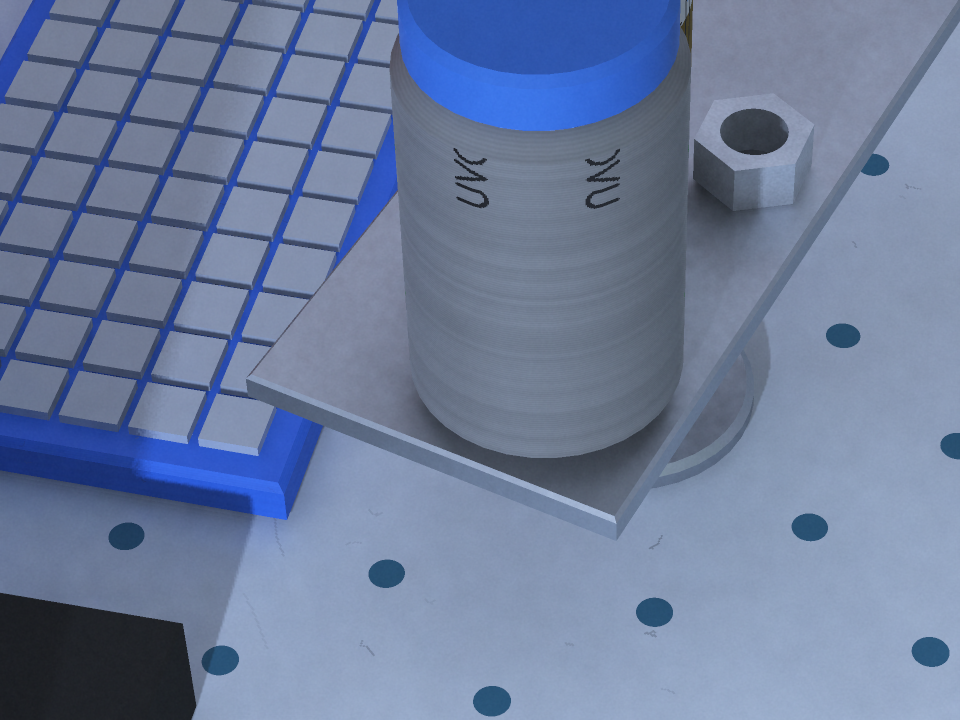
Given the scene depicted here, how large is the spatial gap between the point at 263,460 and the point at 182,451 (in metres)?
0.02

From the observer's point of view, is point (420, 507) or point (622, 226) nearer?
point (622, 226)

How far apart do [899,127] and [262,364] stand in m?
0.25

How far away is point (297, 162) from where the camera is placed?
840 mm

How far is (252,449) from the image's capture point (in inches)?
30.21

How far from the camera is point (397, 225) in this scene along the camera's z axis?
2.384 ft

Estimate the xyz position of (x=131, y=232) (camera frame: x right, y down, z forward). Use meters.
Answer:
(-0.096, -0.035, 0.822)

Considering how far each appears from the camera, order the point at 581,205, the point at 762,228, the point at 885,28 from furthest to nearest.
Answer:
1. the point at 885,28
2. the point at 762,228
3. the point at 581,205

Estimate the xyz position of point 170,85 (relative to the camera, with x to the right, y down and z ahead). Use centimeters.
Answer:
(-8.9, -7.9, 86.4)

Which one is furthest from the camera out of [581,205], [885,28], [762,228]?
[885,28]

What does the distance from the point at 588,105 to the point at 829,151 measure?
0.521ft

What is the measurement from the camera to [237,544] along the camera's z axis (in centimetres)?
76.7

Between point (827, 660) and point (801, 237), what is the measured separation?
10.5 centimetres

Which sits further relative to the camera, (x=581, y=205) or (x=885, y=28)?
(x=885, y=28)

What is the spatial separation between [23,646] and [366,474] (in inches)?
4.59

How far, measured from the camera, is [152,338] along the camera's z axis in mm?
794

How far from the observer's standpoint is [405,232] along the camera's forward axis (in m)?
0.65

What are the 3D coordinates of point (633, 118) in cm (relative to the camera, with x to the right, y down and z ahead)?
(3.1, -4.9, 60.5)

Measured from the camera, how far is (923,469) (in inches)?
30.60

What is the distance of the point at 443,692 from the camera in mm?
733

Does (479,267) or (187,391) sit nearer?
(479,267)

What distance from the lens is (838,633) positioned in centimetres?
74.1

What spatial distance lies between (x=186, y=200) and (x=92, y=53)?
0.243 feet
